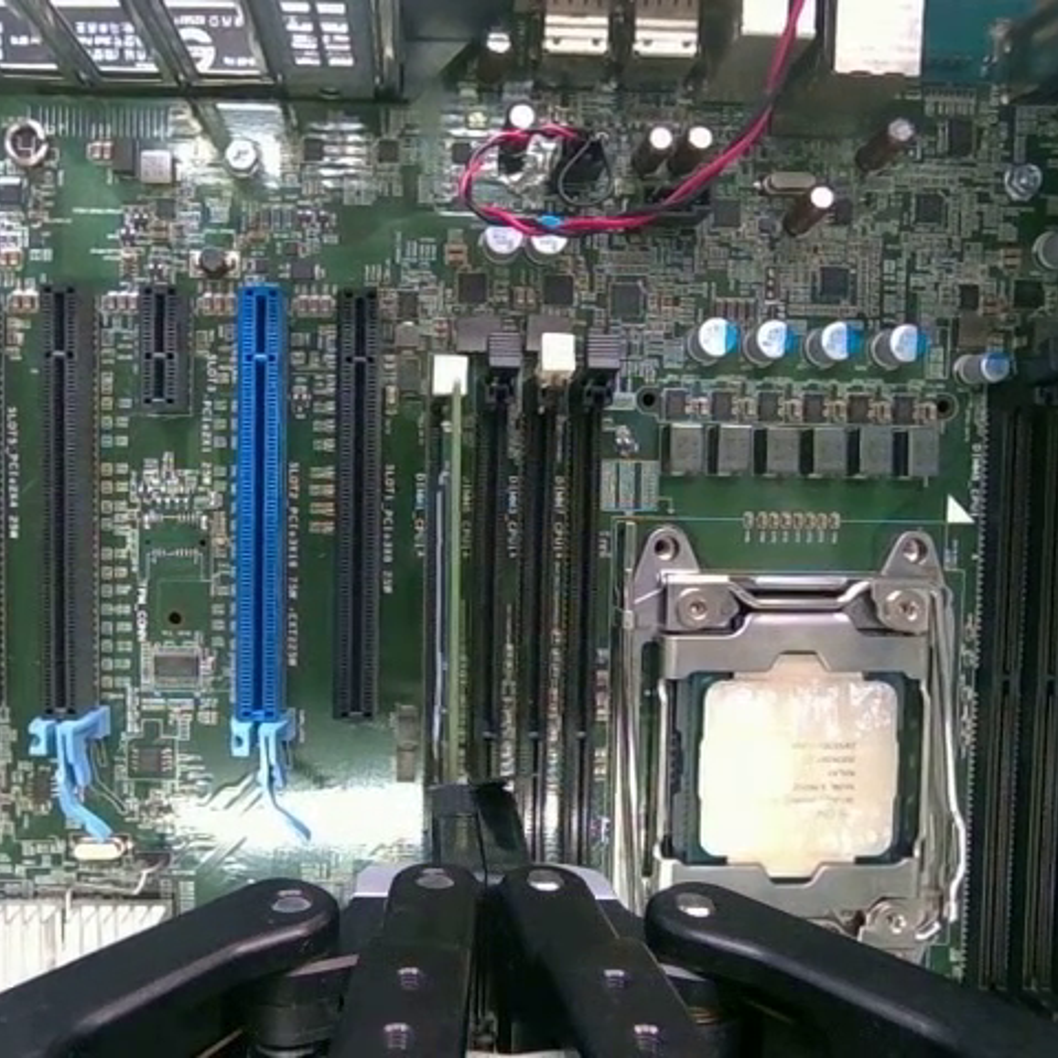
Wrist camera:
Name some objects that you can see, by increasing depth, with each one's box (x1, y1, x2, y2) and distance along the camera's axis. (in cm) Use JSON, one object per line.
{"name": "cylindrical capacitor", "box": [630, 126, 677, 179], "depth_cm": 17.8}
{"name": "black expansion slot", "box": [35, 284, 97, 716], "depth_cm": 17.8}
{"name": "black expansion slot", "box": [137, 284, 192, 414], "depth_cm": 17.9}
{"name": "cylindrical capacitor", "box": [855, 117, 917, 174], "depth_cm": 17.9}
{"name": "cylindrical capacitor", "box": [782, 185, 835, 236], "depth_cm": 18.0}
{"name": "cylindrical capacitor", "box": [688, 317, 738, 366], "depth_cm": 18.3}
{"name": "cylindrical capacitor", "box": [745, 320, 789, 368], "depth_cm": 18.3}
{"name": "cylindrical capacitor", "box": [805, 320, 851, 370], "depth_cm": 18.4}
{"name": "cylindrical capacitor", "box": [871, 324, 921, 370], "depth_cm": 18.4}
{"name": "cylindrical capacitor", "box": [952, 350, 1014, 386], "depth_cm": 18.4}
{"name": "black expansion slot", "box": [333, 291, 384, 721], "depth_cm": 18.5}

